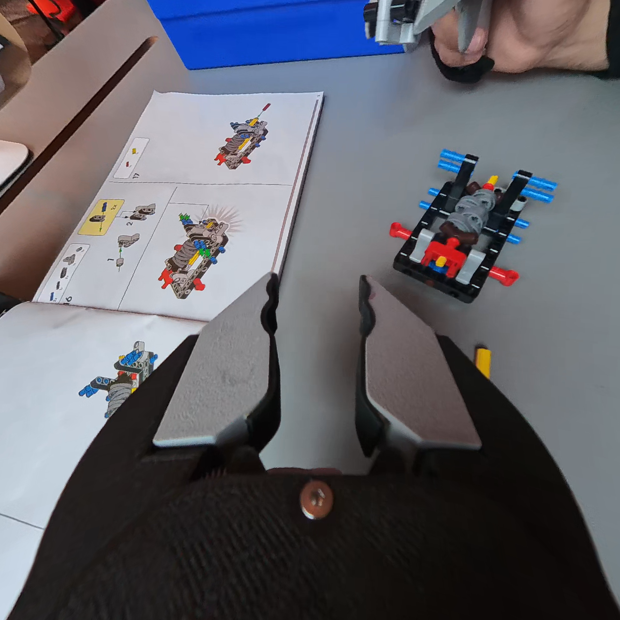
Input: The blue bin at (x=267, y=14) is how far from the camera? Reply in plain English.
Output: In camera coordinates, the blue bin at (x=267, y=14) has a depth of 28.4 centimeters.
Input: What's the range from the camera to the spot at pixel (x=545, y=413)? Reply in plain English.
Output: The scene depth at the spot at pixel (x=545, y=413) is 14.8 centimeters.
Input: distance between the blue bin at (x=267, y=14) and the part-built Lego chassis at (x=467, y=229)? Reply in plain English.
Output: The blue bin at (x=267, y=14) and the part-built Lego chassis at (x=467, y=229) sit about 31.3 centimeters from each other.
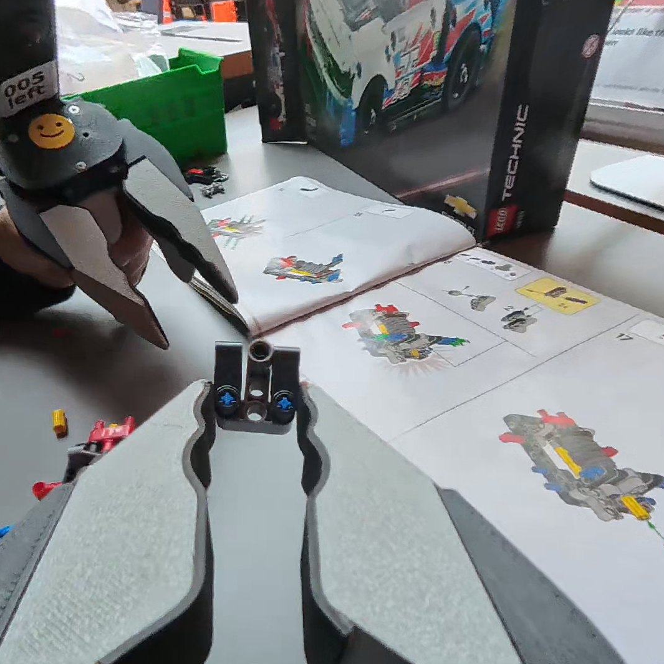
Input: The green bin at (x=171, y=102) is how far from the camera? Reply in plain English.
Output: In camera coordinates, the green bin at (x=171, y=102) has a depth of 66.6 centimeters.
Input: What's the range from the camera to the spot at pixel (x=201, y=361)? Reply in plain English.
Output: The scene depth at the spot at pixel (x=201, y=361) is 32.6 centimeters.
Input: distance between the green bin at (x=171, y=102) and the spot at pixel (x=99, y=72)? Reply in plain English.
Output: The green bin at (x=171, y=102) and the spot at pixel (x=99, y=72) sit about 13.1 centimeters from each other.
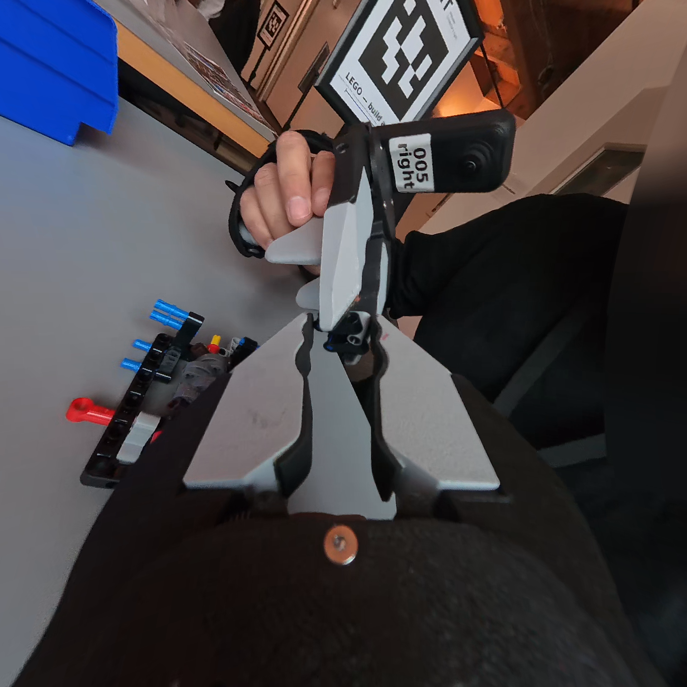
Input: The part-built chassis at (x=137, y=391) is how far from the camera? Reply in plain English.
Output: In camera coordinates, the part-built chassis at (x=137, y=391) has a depth of 14.4 centimeters.
Input: What's the range from the camera to the blue bin at (x=55, y=63)? Reply in plain English.
Output: The scene depth at the blue bin at (x=55, y=63) is 19.7 centimeters.
Input: distance between the framed marker card at (x=401, y=55) and the spot at pixel (x=599, y=21)? Reply in plain English.
Output: The framed marker card at (x=401, y=55) and the spot at pixel (x=599, y=21) sit about 416.4 centimeters from each other.
